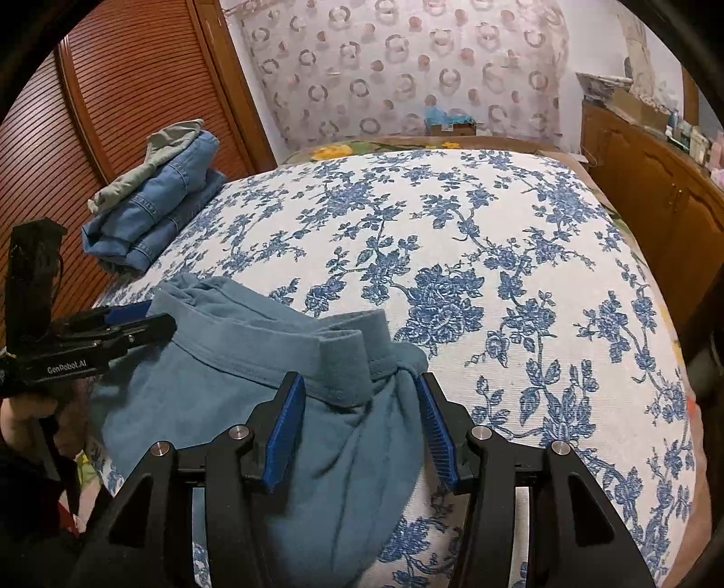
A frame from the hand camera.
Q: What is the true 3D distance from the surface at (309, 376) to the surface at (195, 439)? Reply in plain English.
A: The 3D distance between the surface at (309, 376) and the surface at (195, 439) comes to 8.2 cm.
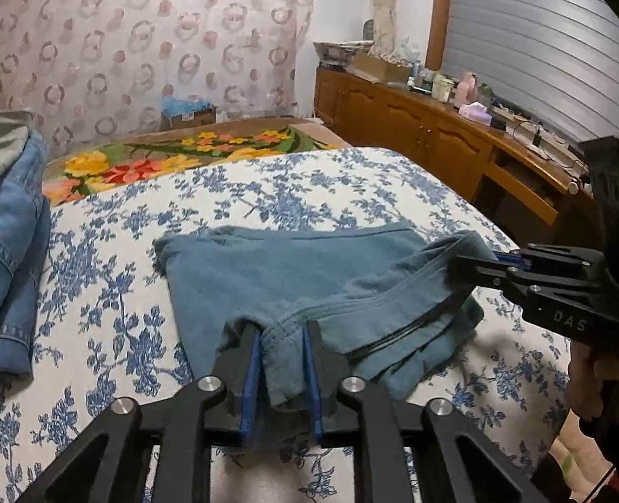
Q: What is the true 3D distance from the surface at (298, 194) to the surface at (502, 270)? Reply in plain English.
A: The 3D distance between the surface at (298, 194) and the surface at (502, 270) comes to 24.0 cm.
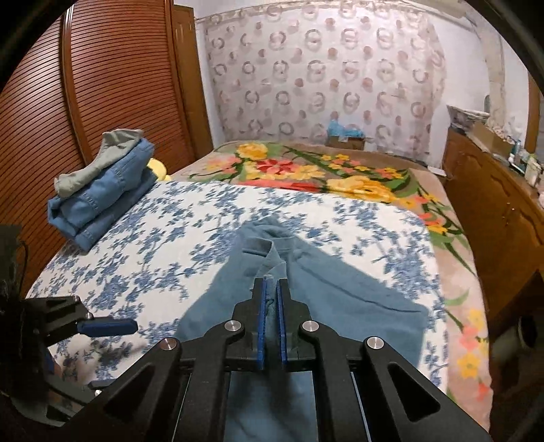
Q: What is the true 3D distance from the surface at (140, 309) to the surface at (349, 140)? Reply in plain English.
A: The 3D distance between the surface at (140, 309) and the surface at (349, 140) comes to 194.5 cm.
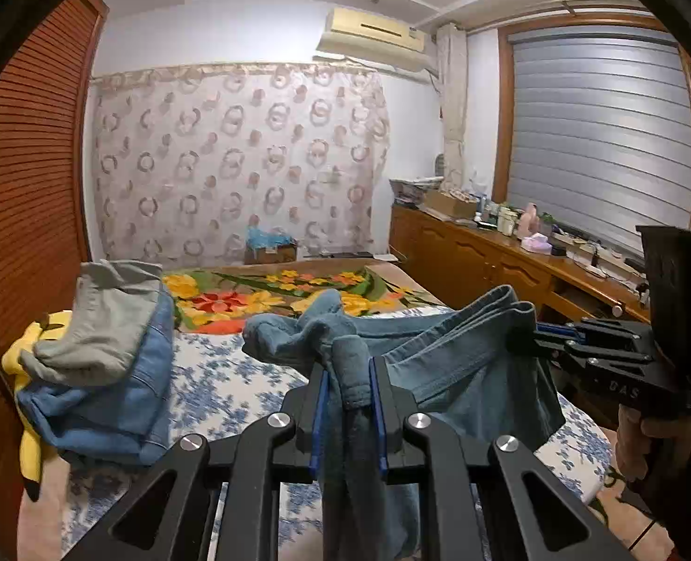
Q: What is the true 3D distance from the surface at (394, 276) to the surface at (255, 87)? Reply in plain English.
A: The 3D distance between the surface at (394, 276) and the surface at (255, 87) comes to 166.1 cm.
